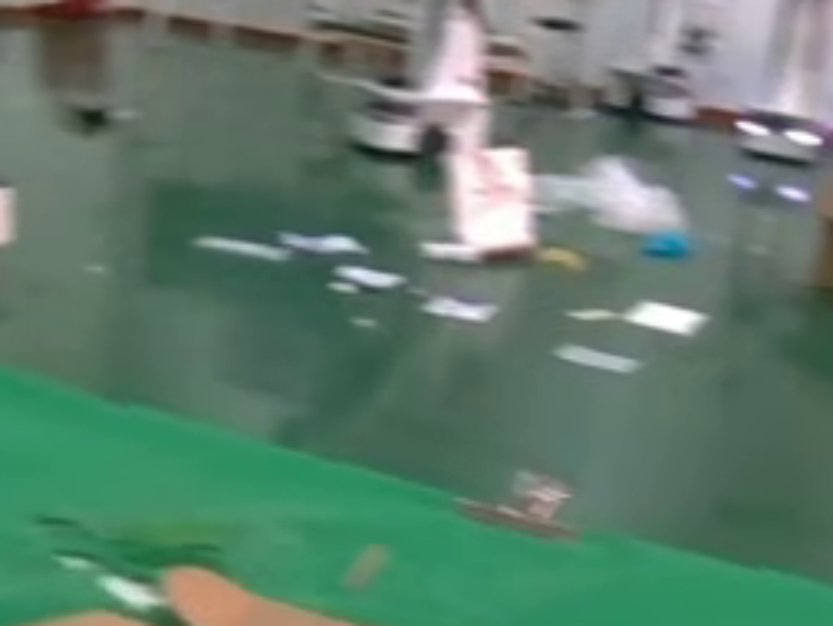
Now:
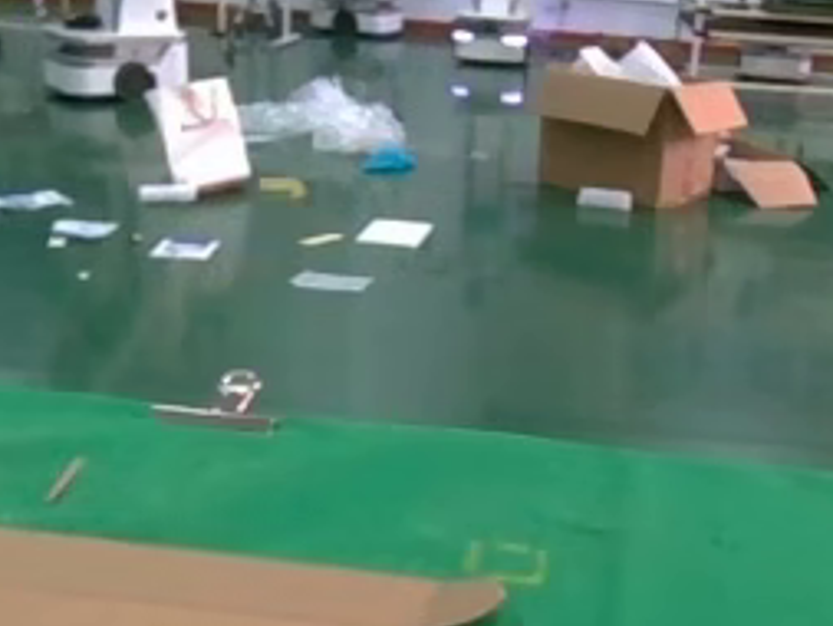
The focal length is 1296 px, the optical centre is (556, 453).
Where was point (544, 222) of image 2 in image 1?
[813, 324]
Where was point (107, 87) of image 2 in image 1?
[407, 144]
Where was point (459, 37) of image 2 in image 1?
[747, 129]
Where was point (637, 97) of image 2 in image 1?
out of view
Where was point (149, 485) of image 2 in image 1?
[447, 586]
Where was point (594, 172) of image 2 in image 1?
out of view
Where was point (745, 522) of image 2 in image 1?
out of view
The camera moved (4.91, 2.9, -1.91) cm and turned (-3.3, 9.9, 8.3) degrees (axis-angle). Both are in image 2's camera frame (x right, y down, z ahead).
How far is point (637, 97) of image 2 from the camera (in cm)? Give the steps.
Same point in image 1: out of view, so can't triangulate
Estimated depth ~ 396.4 cm
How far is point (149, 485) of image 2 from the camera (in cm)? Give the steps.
Same point in image 1: (447, 586)
Lens distortion: small
Corrected for the turn = (447, 586) rotated by (3.3, -9.9, -8.3) degrees = (233, 545)
Shift in x = 233 - 149 = 84 px
Pixels from centre = 233 - 556 = -323 px
Depth = (focal length * move right - pixels from centre * move ahead) / shift = (1296 * 4.91 - (-323) * (-1.91)) / 84 = (6363.36 - 616.93) / 84 = 5746.43 / 84 = 68.4 cm
